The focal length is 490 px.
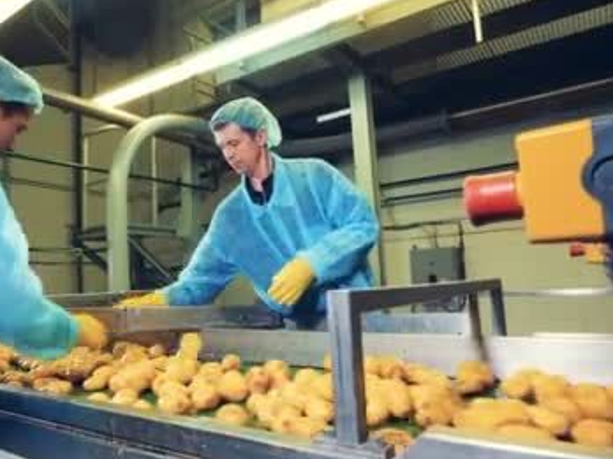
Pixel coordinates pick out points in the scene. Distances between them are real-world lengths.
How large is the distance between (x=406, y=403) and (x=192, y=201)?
14.3ft

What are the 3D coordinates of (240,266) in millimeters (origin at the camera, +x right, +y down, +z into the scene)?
(-316, 173, 2255)

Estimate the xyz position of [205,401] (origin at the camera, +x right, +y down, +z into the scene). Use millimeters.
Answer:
(-219, 370, 1016)

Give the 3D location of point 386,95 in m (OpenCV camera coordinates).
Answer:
(0.63, -1.11, 4.23)

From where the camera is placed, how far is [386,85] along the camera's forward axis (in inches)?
158

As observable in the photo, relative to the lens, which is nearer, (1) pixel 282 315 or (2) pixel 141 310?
(2) pixel 141 310

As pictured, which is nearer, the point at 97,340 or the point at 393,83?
the point at 97,340

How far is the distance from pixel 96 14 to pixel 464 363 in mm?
6094

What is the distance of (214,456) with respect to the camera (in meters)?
0.71

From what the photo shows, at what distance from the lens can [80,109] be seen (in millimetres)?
3508

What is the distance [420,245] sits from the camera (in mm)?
4708

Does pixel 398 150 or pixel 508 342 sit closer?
pixel 508 342

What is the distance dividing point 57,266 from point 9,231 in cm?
425

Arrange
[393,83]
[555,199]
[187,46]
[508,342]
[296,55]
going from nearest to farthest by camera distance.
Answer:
[555,199], [508,342], [296,55], [393,83], [187,46]

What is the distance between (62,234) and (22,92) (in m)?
3.97

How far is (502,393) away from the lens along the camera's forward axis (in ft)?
3.45

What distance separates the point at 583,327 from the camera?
13.5 ft

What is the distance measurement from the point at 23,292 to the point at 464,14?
2966mm

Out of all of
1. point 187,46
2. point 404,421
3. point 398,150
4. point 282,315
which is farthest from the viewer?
point 187,46

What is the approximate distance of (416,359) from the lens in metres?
1.28

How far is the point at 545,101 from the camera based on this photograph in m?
4.00

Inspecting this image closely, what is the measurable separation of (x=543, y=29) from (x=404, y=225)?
1.96 meters

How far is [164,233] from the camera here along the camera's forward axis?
190 inches
